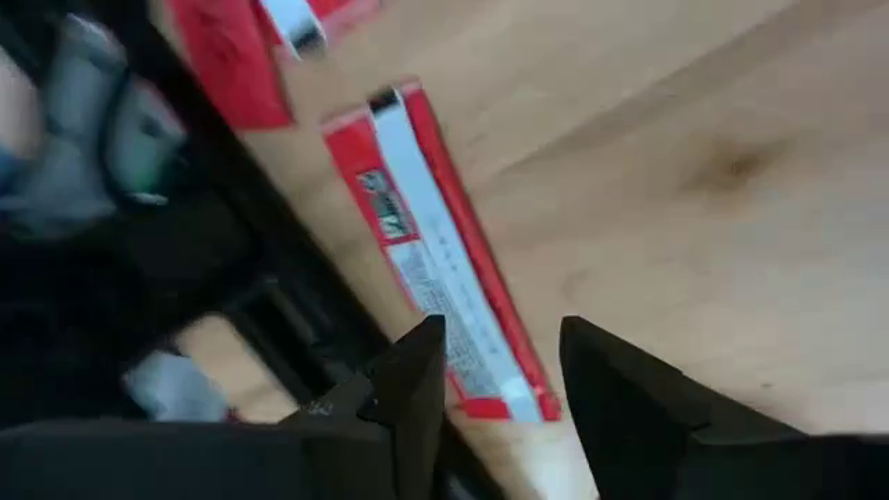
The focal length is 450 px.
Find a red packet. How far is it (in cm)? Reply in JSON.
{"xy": [381, 138], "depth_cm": 15.6}
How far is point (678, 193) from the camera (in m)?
0.126
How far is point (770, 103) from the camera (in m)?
0.107
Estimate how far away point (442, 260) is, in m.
0.171
